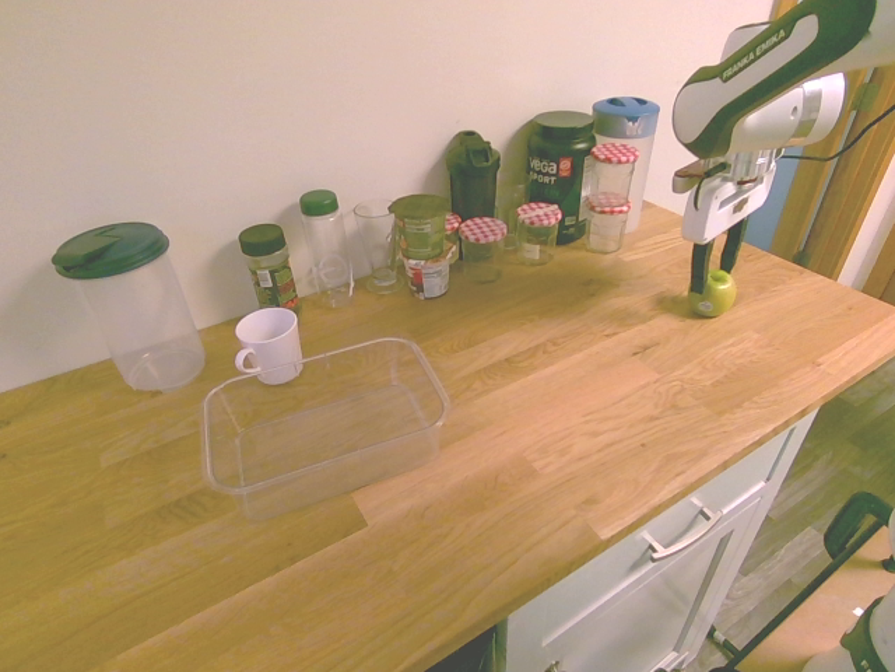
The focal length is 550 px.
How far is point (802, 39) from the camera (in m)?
0.468
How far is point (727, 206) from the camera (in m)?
0.742
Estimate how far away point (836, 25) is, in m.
0.437
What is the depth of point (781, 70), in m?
0.492
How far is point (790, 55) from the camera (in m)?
0.480
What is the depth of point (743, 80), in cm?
53.6
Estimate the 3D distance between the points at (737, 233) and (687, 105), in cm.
29.6
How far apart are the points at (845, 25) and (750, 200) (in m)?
0.377
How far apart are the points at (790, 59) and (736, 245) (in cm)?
39.9
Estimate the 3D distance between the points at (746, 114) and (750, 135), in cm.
4.9
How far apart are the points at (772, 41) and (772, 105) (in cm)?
10.4
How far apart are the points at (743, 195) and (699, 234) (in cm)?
10.6
